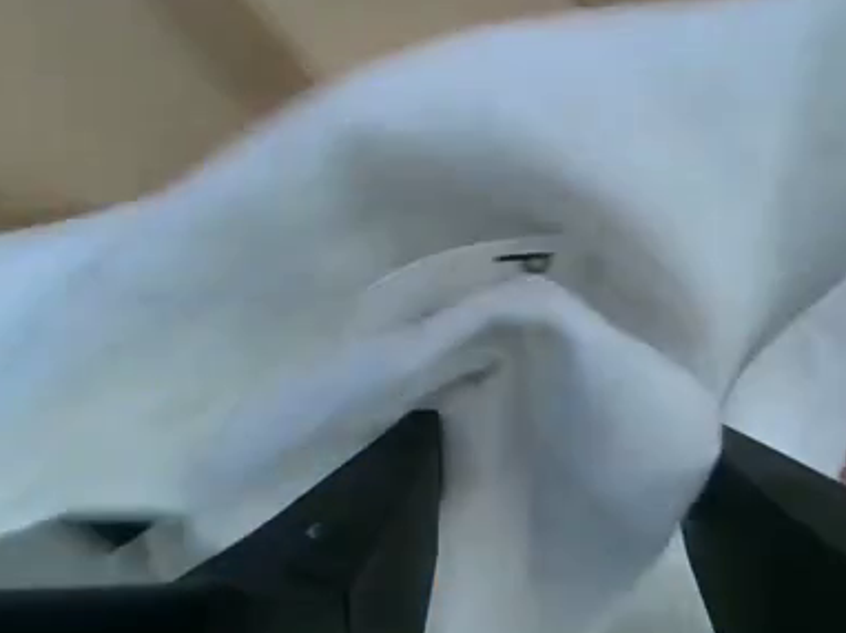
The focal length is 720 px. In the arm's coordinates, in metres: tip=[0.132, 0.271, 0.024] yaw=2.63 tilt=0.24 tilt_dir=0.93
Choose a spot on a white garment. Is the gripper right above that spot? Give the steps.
White garment: at (514, 251)
Where the gripper would land: (573, 442)
Error right in the image ≈ -0.010 m
Error up in the image ≈ 0.024 m
Image right, in the arm's axes = (cos(yaw), sin(yaw)) = (cos(2.63), sin(2.63)) = (-0.872, 0.490)
Image up, in the arm's axes = (-sin(yaw), cos(yaw)) = (-0.490, -0.872)
Move = error right × image right + error up × image up = -0.010 × (-0.872, 0.490) + 0.024 × (-0.490, -0.872) = (-0.003, -0.026) m
New position = tip + move = (0.132, 0.271) + (-0.003, -0.026) = (0.129, 0.245) m
Length of the move = √((-0.003)² + (-0.026)²) = 0.026 m
Lined up (within 0.02 m)? 0.026 ≥ 0.02, so no
